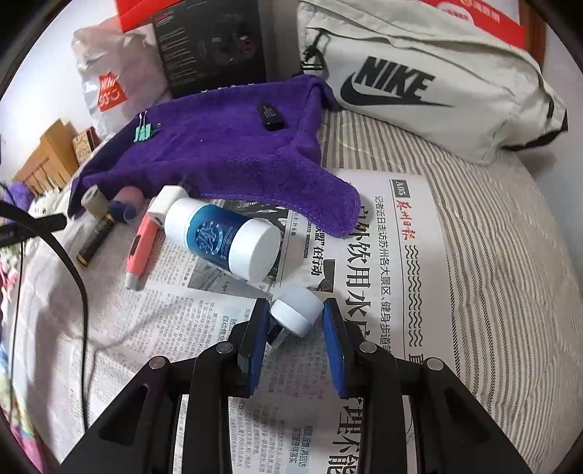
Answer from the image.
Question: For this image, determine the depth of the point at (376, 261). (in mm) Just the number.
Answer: 138

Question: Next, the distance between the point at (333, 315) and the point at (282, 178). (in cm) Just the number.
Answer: 9.9

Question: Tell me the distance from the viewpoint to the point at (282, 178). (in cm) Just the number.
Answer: 15.1

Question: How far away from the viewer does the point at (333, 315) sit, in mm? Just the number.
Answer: 96

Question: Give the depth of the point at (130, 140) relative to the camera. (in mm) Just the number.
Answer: 274

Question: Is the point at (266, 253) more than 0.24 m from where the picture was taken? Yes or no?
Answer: No.

